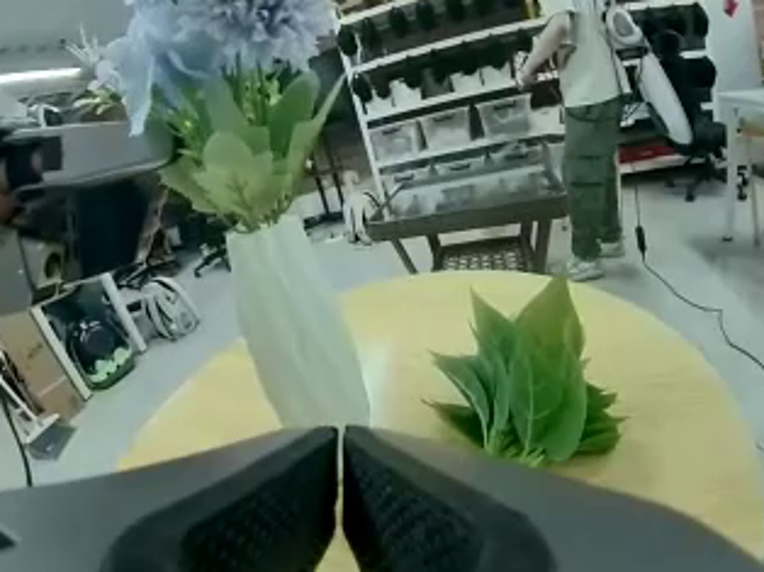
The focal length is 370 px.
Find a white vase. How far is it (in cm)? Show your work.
Position in the image: (290, 312)
Edges: (247, 345), (341, 313)
Size in the image = sqrt((341 - 247)**2 + (345 - 313)**2) = 99 px
Real size ~ 5.9 cm
Distance = focal length * real size / size in the image = 370 * 5.9 / 99 = 22.1 cm
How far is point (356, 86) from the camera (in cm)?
302.2
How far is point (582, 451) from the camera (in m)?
0.232
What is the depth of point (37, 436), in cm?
145.4
